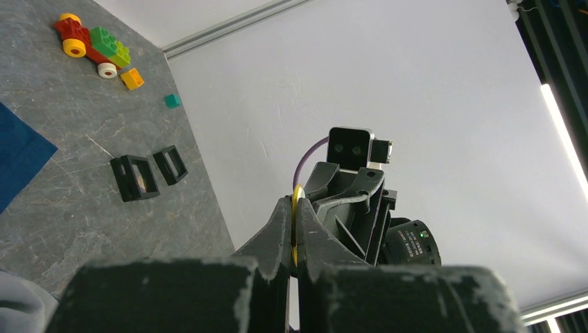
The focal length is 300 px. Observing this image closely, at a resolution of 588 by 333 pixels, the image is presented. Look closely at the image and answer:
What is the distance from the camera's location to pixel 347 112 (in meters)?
0.822

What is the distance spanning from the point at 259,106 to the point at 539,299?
2.987ft

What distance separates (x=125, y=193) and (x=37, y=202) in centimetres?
13.5

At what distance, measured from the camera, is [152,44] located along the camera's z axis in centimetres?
80.4

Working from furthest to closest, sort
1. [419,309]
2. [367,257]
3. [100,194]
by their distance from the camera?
[100,194] → [367,257] → [419,309]

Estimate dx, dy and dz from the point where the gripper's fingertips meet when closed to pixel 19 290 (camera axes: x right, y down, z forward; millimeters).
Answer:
(-152, 49, 15)

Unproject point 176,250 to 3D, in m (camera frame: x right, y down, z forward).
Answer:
(-0.221, 0.149, 0.539)

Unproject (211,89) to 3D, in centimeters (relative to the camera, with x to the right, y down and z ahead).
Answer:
(-25.0, -22.3, 85.2)

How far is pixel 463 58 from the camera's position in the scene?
2.632ft

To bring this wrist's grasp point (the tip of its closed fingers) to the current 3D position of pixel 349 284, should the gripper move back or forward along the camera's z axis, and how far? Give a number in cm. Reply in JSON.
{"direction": "back", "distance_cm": 11.7}

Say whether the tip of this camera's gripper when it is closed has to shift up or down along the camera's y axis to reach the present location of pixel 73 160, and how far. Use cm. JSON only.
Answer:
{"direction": "up", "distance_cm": 2.7}

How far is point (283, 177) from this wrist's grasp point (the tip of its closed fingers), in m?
0.683

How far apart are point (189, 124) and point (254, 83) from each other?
0.696 feet

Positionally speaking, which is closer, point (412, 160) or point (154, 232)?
point (154, 232)

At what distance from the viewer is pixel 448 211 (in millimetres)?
802

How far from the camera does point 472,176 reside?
2.616ft

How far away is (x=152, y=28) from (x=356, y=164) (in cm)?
70.1

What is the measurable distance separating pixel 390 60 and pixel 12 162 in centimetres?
80.1

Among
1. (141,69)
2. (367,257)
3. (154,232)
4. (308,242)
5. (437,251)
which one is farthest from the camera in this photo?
(141,69)

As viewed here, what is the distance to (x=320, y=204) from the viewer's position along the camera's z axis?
0.167 m

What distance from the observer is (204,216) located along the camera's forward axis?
2.319 feet

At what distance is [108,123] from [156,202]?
0.498 ft

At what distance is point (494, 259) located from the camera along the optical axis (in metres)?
0.794

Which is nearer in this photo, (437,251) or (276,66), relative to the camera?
(437,251)

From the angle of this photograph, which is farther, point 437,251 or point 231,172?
point 231,172

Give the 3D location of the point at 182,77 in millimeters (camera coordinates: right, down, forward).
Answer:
(-336, -259, 859)

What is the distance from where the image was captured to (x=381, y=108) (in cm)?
81.5
